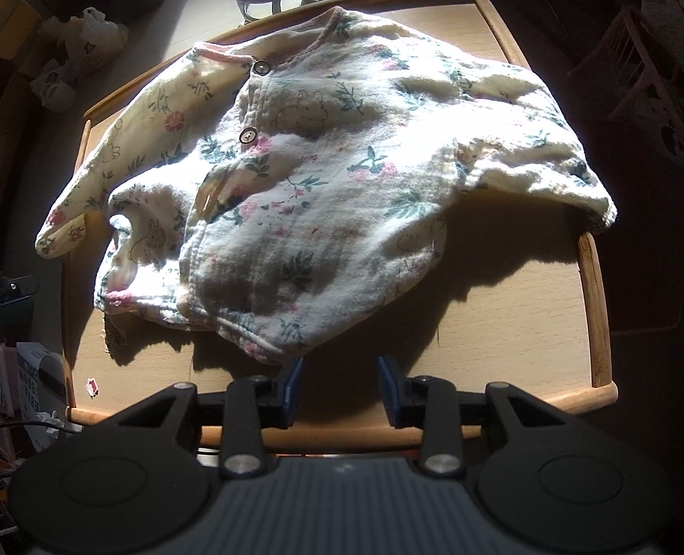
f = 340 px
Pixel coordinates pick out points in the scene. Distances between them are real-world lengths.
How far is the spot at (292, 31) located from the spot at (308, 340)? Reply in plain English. My estimate is 27.1 cm.
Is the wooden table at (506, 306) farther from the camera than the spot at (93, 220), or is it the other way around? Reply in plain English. I think the spot at (93, 220).
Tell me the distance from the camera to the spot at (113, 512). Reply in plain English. I'd estimate 3.5 cm.
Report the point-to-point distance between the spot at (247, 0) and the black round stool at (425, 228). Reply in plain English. The camera can't see the black round stool from here.
